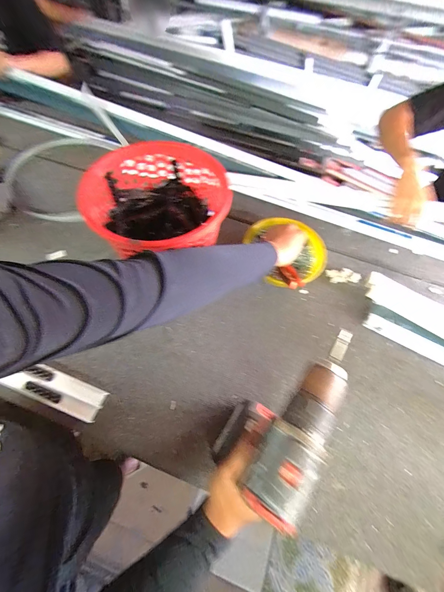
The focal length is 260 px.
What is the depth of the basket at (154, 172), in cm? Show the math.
Edges: (75, 199), (232, 199)
True size ≈ 29.9 cm
Size in the image = 232 − 75 = 157 px
Distance from the camera = focal length × true size / size in the image = 260 × 29.9 / 157 = 49.5 cm
